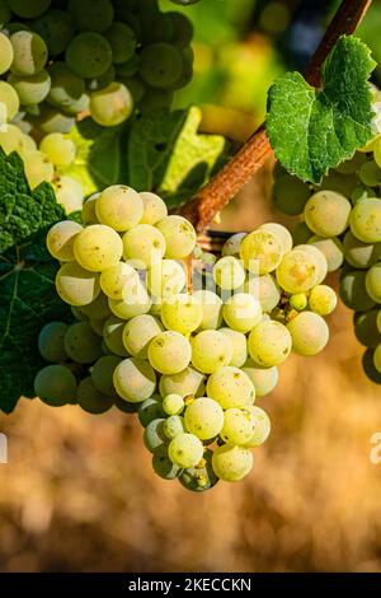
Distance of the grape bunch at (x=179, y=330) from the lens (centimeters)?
42.7 centimetres
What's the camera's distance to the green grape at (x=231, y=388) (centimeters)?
42.5 centimetres
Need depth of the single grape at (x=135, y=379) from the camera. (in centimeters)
43.4 centimetres
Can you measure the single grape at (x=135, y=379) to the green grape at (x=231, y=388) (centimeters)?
3.1 centimetres
